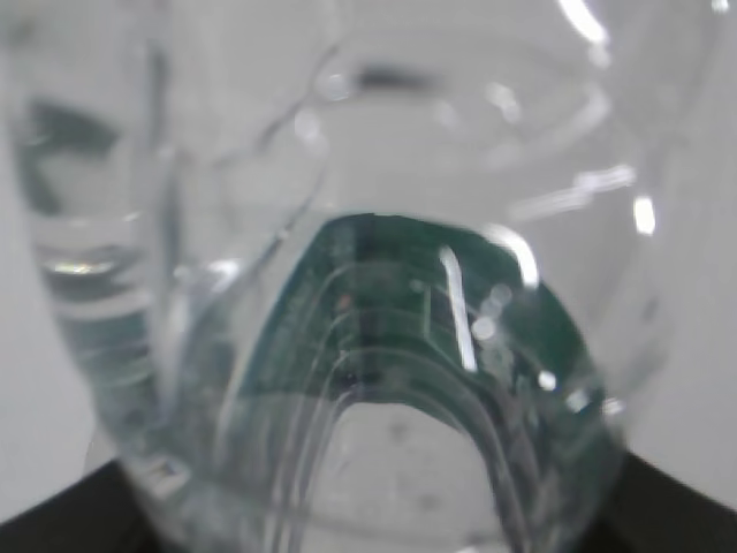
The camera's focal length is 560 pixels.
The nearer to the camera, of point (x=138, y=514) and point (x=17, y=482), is point (x=138, y=514).
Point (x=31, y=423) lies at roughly 331 millimetres from the camera.
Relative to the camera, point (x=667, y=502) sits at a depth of 68 millimetres.
